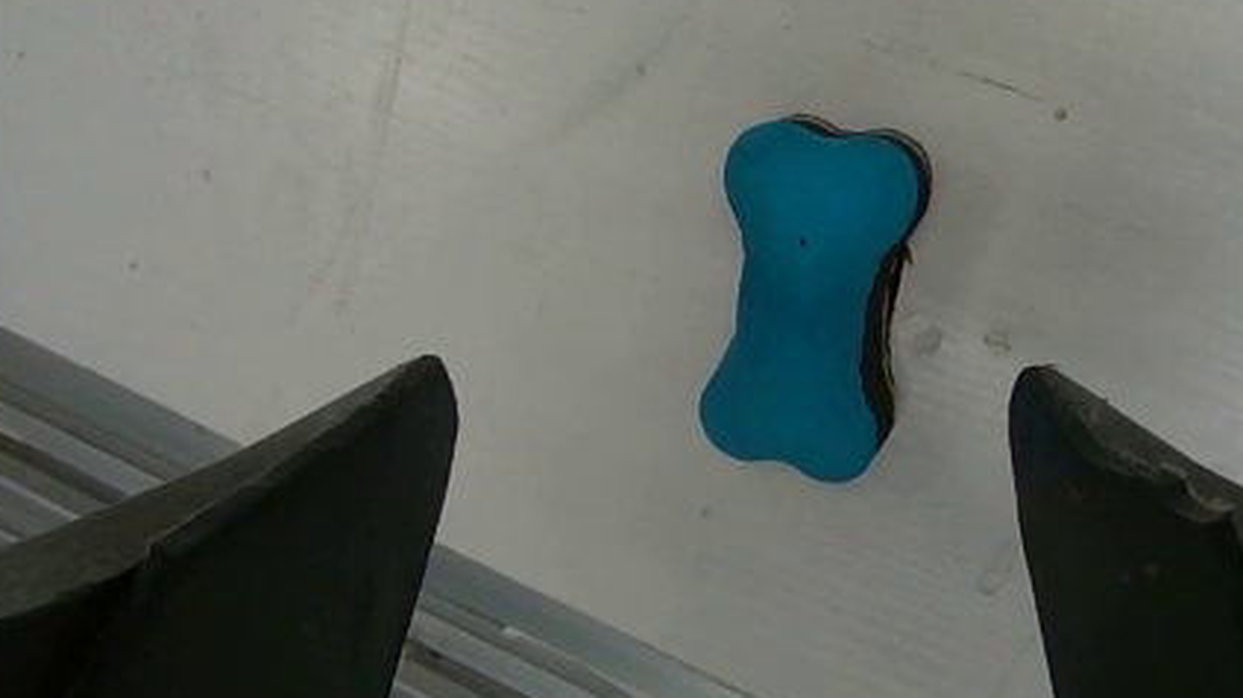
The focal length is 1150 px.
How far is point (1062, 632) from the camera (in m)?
0.121
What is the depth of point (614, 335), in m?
0.269
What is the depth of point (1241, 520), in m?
0.093
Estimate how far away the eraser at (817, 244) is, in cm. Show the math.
Physical size ≈ 7.0 cm
Edges: (782, 460), (836, 127)
Size in the image = √((836 - 782)² + (460 - 127)²) = 337 px
Depth = focal length · physical size / size in the image = 1150 · 7.0 / 337 = 23.9 cm
